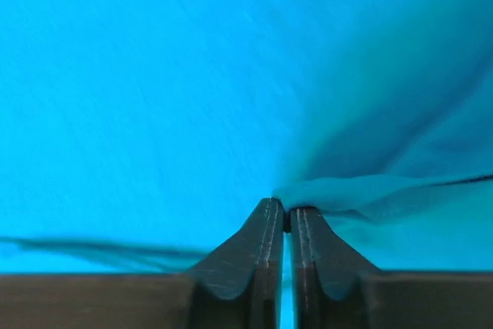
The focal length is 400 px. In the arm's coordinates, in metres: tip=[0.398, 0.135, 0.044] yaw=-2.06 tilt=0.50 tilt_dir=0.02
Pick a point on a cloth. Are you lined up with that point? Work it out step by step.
Cloth: at (398, 73)
Going straight down, the gripper lands at: (280, 203)
Error right in the picture ≈ 0.037 m
Error up in the picture ≈ 0.043 m
Picture right, in the arm's axes = (cos(yaw), sin(yaw)) = (cos(-2.06), sin(-2.06)) = (-0.470, -0.883)
Picture up, in the arm's axes = (-sin(yaw), cos(yaw)) = (0.883, -0.470)
Move = error right × picture right + error up × picture up = 0.037 × (-0.470, -0.883) + 0.043 × (0.883, -0.470) = (0.021, -0.053) m
Goal = tip + move = (0.398, 0.135) + (0.021, -0.053) = (0.419, 0.082) m
Length of the move = √(0.021² + (-0.053)²) = 0.057 m
Lined up (within 0.02 m)? 0.057 ≥ 0.02, so no
